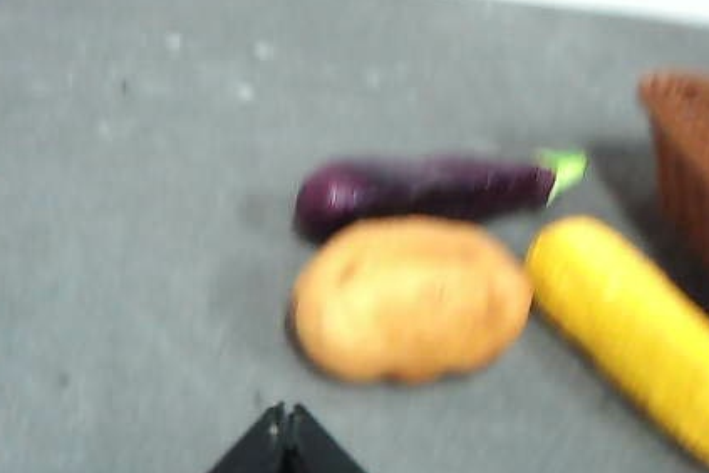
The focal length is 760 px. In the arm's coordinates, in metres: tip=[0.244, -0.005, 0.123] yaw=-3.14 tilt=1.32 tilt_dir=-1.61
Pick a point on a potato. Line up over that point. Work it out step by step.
Potato: at (411, 297)
Spot straight below the gripper: below the image
Gap right in the image ≈ 0.055 m
Gap up in the image ≈ 0.125 m
Image right, in the arm's axes = (cos(yaw), sin(yaw)) = (cos(-3.14), sin(-3.14)) = (-1.000, -0.002)
Image up, in the arm's axes = (-sin(yaw), cos(yaw)) = (0.002, -1.000)
Move = gap right * image right + gap up * image up = 0.055 * (-1.000, -0.002) + 0.125 * (0.002, -1.000) = (-0.055, -0.125) m
New position = tip + move = (0.244, -0.005) + (-0.055, -0.125) = (0.189, -0.130) m
Distance to move = sqrt((-0.055)^2 + (-0.125)^2) = 0.137 m
Lined up already (within 0.02 m)? 0.137 >= 0.02, so no
